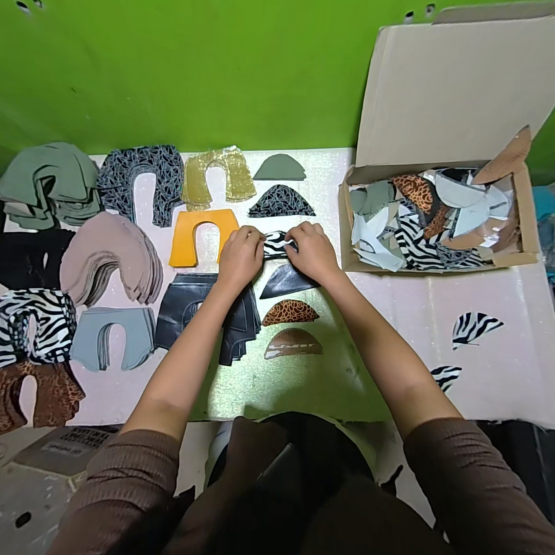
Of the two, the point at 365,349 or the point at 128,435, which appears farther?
the point at 365,349

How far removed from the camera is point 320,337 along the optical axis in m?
0.53

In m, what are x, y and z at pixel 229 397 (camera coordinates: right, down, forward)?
(-0.099, 0.244, 0.508)

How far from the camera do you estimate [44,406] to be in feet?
1.57

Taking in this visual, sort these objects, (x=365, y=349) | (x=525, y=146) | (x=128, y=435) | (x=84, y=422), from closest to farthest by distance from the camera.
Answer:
(x=128, y=435) → (x=365, y=349) → (x=525, y=146) → (x=84, y=422)

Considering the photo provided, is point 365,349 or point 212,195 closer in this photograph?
point 365,349

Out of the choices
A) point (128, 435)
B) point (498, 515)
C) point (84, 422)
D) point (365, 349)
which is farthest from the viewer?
point (84, 422)

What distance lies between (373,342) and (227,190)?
1.443 feet

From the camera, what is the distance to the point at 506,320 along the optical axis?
1.718 ft

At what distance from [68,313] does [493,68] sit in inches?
34.46

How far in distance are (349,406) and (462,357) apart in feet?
0.83

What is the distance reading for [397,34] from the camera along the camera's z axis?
346mm

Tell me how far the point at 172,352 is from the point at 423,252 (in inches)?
19.47

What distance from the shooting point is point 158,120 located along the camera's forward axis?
0.50 meters

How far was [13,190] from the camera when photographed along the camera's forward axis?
1.577 ft

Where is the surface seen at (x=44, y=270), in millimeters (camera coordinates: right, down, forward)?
(-509, -16, 527)

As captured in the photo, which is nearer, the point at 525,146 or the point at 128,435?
the point at 128,435

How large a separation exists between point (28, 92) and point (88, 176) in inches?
6.07

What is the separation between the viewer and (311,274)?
0.43m

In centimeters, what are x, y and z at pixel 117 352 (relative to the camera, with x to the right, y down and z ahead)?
(-34.5, 16.1, 52.6)

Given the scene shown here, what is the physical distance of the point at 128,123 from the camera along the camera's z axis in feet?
1.63

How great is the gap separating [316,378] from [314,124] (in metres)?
0.53

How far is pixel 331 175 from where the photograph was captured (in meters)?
0.58
